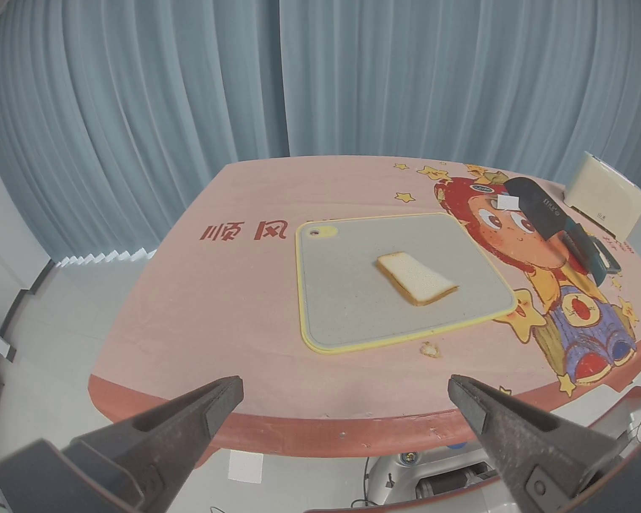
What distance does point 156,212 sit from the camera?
50.43 inches

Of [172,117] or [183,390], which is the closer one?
[183,390]

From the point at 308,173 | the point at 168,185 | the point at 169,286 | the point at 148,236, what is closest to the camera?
the point at 169,286

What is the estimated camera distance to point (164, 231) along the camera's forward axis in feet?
4.577

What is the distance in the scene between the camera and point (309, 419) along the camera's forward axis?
148mm

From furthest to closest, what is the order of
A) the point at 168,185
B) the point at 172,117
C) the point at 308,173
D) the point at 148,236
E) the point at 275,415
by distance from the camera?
the point at 148,236 > the point at 168,185 > the point at 172,117 > the point at 308,173 > the point at 275,415

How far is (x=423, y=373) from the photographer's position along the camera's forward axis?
0.166 meters

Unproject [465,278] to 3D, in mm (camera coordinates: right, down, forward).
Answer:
(177, 25, 235)

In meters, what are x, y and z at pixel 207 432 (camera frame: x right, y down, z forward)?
(-0.045, 0.067, 0.065)

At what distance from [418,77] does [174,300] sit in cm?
112.6

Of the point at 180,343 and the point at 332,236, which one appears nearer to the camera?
the point at 180,343

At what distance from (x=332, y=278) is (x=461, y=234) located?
0.214 metres

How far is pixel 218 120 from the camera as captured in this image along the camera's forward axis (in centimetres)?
92.0

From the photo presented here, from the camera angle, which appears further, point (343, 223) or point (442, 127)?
point (442, 127)

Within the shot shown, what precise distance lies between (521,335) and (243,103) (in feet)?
3.867

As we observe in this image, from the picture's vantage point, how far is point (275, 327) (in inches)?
8.36

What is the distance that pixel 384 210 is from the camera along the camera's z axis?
1.152 ft

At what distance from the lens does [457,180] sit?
1.470ft

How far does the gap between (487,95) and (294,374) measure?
4.286 feet

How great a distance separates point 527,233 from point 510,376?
29.4 centimetres

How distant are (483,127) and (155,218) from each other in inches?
79.19

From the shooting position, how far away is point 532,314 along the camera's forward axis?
0.620ft

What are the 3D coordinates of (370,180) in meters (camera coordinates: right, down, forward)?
(0.101, -0.156, 0.436)
